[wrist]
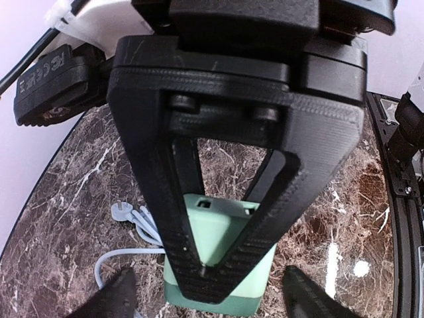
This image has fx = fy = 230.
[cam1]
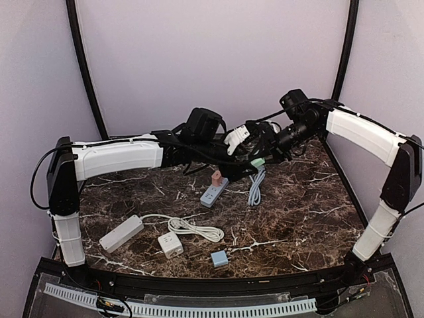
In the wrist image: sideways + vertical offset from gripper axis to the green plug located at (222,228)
3 millimetres right / 34 millimetres up

